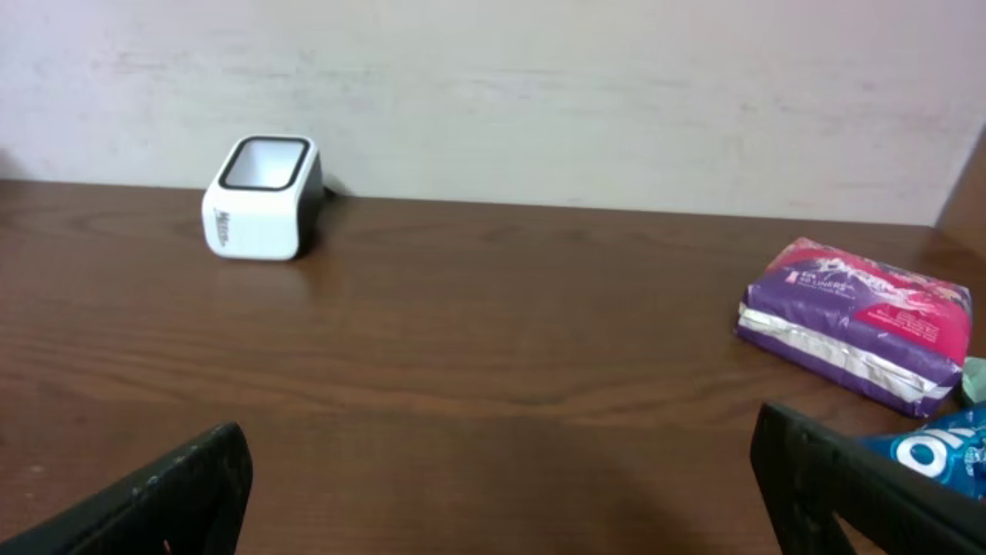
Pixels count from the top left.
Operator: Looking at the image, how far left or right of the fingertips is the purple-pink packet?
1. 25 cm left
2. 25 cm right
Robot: 2
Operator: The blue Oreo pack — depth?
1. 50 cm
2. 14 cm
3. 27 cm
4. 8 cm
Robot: 3
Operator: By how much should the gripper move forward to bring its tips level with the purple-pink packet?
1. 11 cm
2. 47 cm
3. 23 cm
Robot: 3
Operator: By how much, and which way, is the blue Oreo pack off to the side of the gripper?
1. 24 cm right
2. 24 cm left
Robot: 1
